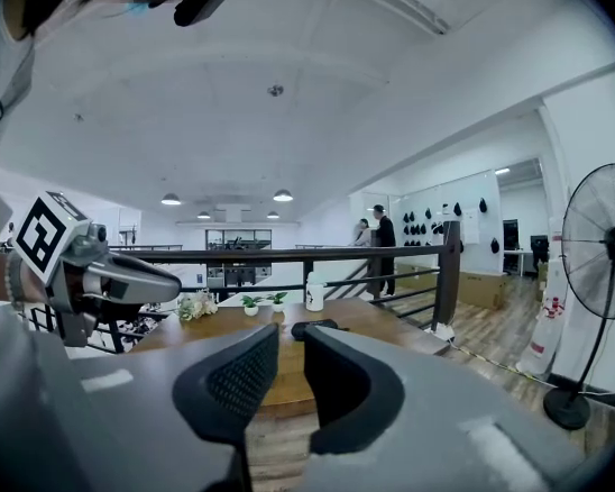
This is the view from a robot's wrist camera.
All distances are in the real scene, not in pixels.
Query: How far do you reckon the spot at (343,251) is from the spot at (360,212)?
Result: 3.07 meters
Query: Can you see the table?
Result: yes
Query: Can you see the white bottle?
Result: yes
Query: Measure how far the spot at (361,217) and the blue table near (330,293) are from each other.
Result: not in frame
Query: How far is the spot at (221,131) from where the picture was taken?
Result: 2.71 meters
